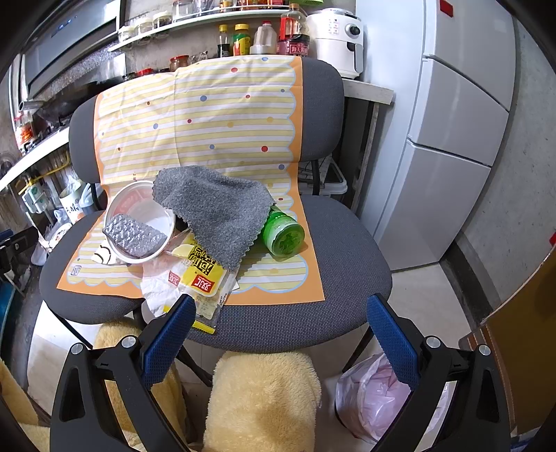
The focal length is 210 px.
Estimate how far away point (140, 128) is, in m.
0.403
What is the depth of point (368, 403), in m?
0.360
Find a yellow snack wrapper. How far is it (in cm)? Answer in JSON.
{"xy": [202, 275], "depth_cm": 29.4}
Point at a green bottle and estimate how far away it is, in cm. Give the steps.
Pixel: (283, 235)
Edge pixels: (269, 251), (292, 218)
Apparent span = √((292 - 269)² + (251 - 218)²) = 40 px
Real span ≈ 6.5 cm
Distance from the camera = focal length · real span / apparent span = 210 · 6.5 / 40 = 34.1 cm
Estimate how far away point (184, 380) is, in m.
0.572
